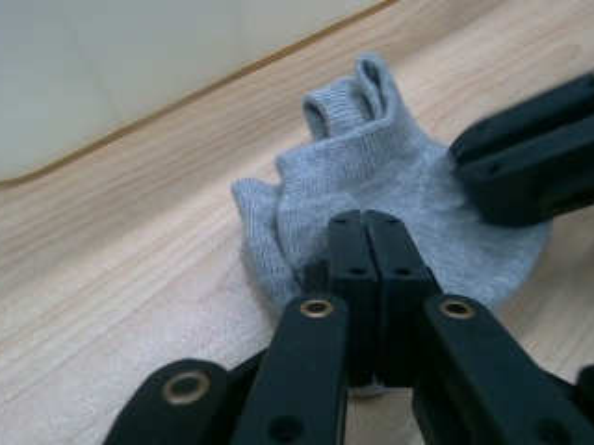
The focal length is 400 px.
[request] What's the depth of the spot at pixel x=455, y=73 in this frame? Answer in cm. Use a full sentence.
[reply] The camera's distance to the spot at pixel x=455, y=73 comes out to 17.7 centimeters.
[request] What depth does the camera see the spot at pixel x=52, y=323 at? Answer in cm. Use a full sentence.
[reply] The estimated depth of the spot at pixel x=52, y=323 from the camera is 11.6 centimeters.
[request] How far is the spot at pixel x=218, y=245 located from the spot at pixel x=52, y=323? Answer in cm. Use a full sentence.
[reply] Measured point to point, the spot at pixel x=218, y=245 and the spot at pixel x=52, y=323 are 5.0 centimeters apart.
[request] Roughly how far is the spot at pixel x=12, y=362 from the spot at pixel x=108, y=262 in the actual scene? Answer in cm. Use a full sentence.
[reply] The straight-line distance between the spot at pixel x=12, y=362 and the spot at pixel x=108, y=262 is 3.4 centimeters.
